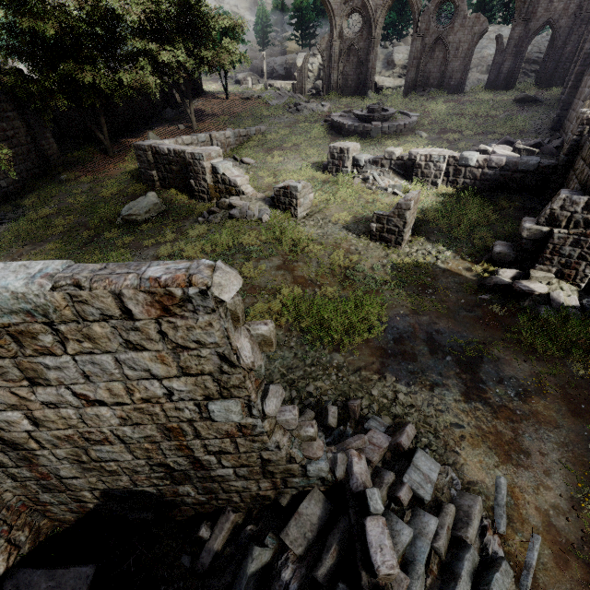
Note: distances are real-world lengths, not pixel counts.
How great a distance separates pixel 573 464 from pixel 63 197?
24699 mm

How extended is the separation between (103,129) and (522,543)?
2930 centimetres

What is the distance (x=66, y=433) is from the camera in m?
3.67

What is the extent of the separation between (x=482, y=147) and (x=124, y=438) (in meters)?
18.0

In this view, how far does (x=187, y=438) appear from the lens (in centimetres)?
388

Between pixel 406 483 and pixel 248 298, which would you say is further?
pixel 248 298

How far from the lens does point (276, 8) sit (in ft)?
202

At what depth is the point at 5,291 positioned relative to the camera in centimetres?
246

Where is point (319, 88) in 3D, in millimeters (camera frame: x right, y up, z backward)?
(3654, 30956, -44125)

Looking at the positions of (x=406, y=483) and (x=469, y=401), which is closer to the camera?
(x=406, y=483)

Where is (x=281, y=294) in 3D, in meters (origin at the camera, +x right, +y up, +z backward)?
(-0.42, 0.01, -9.27)

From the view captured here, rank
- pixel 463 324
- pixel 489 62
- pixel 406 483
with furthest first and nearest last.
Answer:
pixel 489 62 > pixel 463 324 > pixel 406 483

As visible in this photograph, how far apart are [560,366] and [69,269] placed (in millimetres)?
9818

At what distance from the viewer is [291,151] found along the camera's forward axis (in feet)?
64.8

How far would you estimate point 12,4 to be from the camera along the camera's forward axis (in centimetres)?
1525

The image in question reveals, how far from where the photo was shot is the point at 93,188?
1853 cm

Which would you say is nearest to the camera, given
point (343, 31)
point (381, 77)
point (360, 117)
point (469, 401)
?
point (469, 401)

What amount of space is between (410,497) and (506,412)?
3227mm

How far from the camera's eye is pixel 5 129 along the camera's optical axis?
18.4 m

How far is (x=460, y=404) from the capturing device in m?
6.66

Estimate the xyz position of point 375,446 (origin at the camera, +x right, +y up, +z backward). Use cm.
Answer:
(154, -289, -563)

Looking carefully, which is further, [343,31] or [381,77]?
[381,77]

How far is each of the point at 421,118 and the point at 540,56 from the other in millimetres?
24795
